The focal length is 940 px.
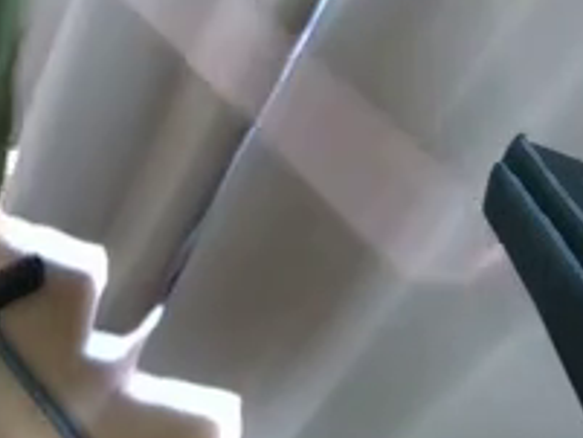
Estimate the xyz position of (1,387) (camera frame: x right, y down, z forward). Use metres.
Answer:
(-0.353, 0.208, 1.115)

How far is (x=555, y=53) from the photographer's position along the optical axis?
64.4 centimetres

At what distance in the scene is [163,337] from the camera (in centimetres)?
117.7

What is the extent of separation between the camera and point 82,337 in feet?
3.831

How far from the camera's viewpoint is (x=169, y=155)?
976mm

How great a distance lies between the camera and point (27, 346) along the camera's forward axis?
1138mm

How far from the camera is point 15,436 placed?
108.7 centimetres

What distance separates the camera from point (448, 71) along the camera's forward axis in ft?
2.316

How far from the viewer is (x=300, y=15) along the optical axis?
773 millimetres

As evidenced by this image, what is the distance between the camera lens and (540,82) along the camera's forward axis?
0.662 meters
